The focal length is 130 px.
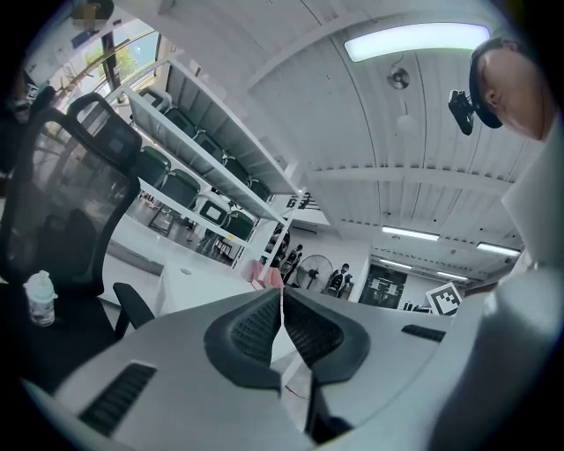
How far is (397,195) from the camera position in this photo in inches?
87.19

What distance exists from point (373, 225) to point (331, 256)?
6.773 ft

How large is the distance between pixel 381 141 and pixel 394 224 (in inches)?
99.24

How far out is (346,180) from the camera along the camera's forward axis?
2.360m

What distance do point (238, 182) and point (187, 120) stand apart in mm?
727

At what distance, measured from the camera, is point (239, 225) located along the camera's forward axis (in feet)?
4.468

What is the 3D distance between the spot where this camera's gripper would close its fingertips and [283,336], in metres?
0.540

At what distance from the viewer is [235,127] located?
1.089m

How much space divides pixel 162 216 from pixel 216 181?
3375 millimetres

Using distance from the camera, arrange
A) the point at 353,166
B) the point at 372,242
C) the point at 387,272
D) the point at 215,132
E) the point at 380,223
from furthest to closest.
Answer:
1. the point at 387,272
2. the point at 372,242
3. the point at 380,223
4. the point at 353,166
5. the point at 215,132

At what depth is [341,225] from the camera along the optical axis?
4.472 m

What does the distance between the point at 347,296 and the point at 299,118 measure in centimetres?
531.9

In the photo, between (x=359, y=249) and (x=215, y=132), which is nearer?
(x=215, y=132)

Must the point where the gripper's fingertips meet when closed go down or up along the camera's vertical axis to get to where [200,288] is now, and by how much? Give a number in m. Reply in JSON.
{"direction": "down", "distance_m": 0.234}

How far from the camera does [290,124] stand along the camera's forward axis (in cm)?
200.9

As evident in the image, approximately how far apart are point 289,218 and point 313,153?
1.595 meters

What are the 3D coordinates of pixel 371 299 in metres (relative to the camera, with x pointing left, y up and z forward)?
(-4.230, -3.582, 5.059)

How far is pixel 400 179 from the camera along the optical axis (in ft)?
5.386

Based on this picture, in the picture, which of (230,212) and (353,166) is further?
(353,166)

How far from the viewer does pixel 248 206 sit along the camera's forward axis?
1784 millimetres

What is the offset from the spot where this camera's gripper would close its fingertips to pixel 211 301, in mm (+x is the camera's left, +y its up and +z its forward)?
(287, -260, 346)

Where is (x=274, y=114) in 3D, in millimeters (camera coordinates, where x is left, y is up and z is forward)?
(109, 1851, 1908)

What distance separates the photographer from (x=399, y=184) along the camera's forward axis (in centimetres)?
196.1

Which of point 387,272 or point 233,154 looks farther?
point 387,272

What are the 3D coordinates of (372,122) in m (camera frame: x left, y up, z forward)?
(-1.246, 1.377, 1.356)

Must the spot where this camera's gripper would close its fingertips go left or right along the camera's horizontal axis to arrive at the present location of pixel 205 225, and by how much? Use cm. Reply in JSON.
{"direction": "left", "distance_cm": 60.7}

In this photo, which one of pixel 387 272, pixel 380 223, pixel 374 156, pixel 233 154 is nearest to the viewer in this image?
pixel 233 154
